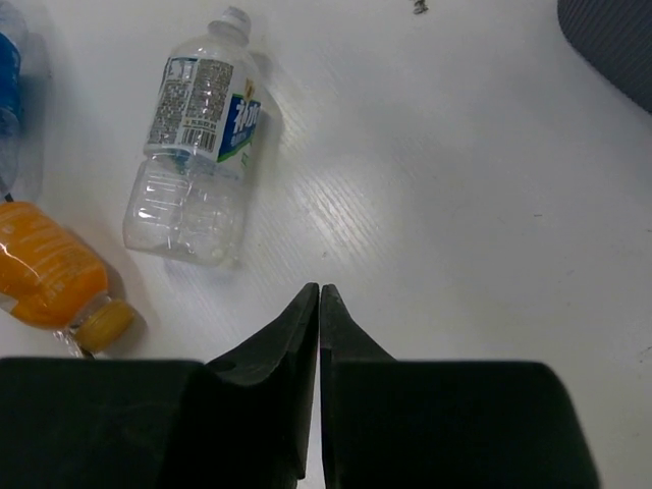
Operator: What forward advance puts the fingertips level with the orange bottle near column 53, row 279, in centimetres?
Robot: 7.0 centimetres ahead.
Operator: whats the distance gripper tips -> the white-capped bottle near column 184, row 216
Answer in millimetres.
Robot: I estimate 148 millimetres.
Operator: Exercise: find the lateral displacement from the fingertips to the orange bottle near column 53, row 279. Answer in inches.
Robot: I'd say 7.3 inches to the left.
